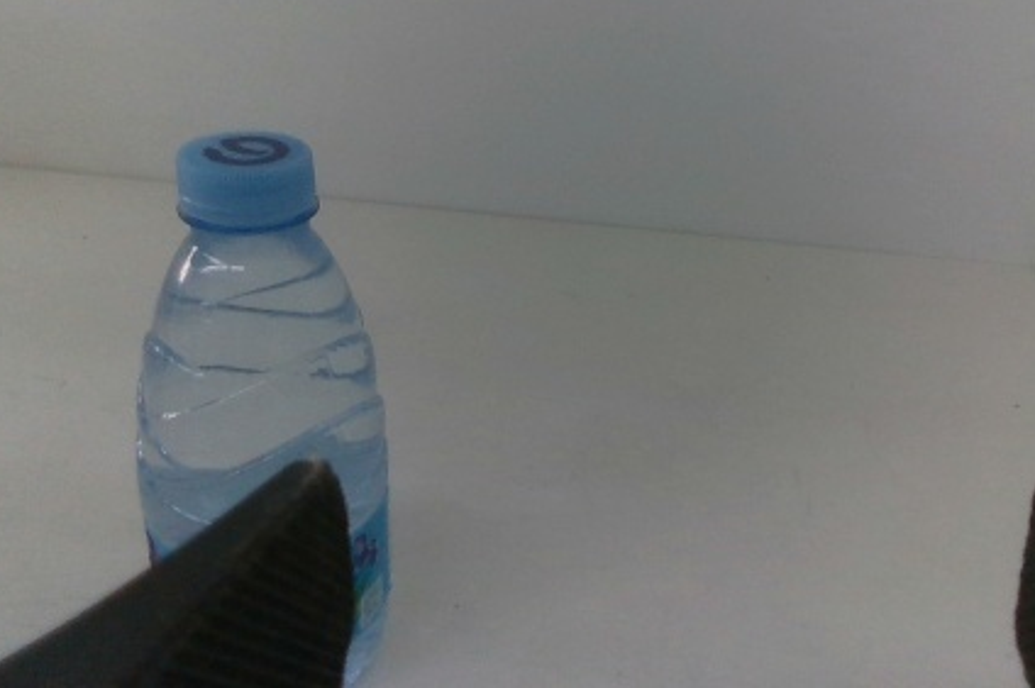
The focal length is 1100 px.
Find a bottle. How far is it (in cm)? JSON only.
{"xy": [257, 398], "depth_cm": 27.5}
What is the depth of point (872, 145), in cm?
63.2
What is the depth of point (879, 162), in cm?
63.7
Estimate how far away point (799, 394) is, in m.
0.503
